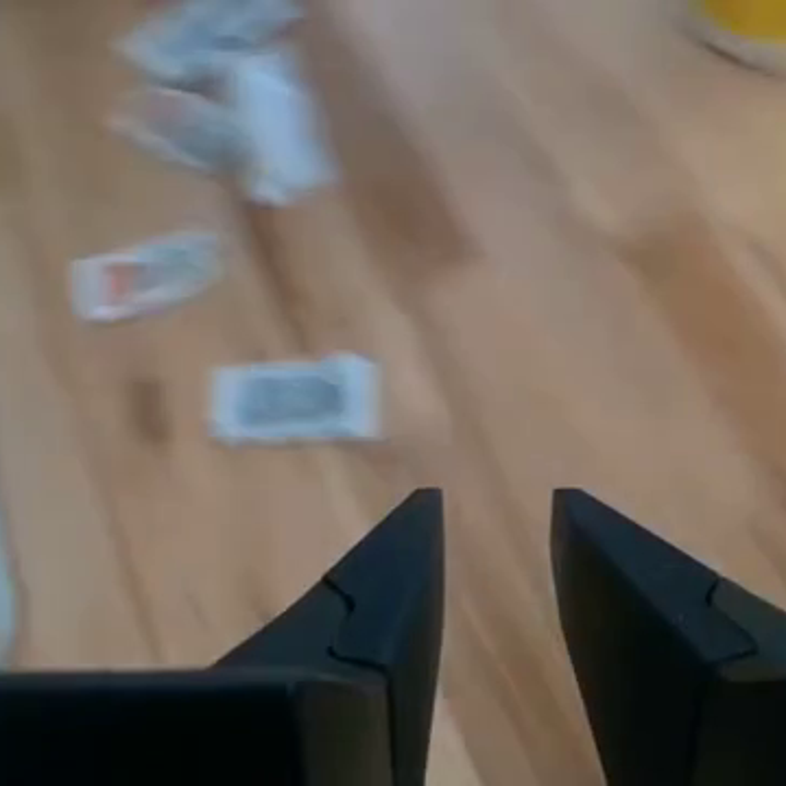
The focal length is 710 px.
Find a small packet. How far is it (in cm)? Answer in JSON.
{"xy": [132, 282], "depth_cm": 30.9}
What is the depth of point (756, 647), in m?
0.06
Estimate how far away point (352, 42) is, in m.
0.33
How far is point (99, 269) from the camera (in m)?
0.32
